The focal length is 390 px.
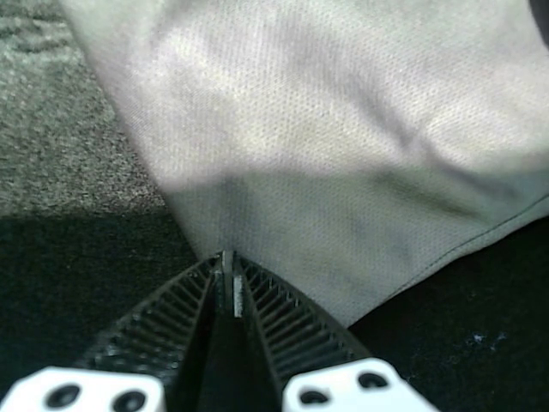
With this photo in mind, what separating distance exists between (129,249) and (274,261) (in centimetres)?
5.3

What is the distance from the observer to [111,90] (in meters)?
0.122

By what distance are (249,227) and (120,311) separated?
0.059 m

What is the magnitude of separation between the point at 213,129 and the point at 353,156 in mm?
47

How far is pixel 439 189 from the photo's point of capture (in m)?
0.132

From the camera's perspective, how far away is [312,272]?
5.17 inches

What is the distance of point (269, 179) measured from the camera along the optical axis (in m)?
0.126

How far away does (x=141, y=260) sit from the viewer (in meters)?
0.142

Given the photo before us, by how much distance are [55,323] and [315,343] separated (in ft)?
0.347

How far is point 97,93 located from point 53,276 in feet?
0.222

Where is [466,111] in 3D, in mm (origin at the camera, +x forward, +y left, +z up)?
(131, -68, 30)

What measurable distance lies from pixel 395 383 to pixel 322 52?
97 millimetres

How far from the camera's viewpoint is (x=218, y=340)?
5.56 inches

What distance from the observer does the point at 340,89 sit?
128 mm

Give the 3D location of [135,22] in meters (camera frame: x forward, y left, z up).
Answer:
(0.118, 0.039, 0.053)

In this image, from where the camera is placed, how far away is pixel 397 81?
129mm

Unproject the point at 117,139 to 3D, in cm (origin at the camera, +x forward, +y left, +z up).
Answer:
(13.8, 5.2, 2.1)

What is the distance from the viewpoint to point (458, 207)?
0.442ft
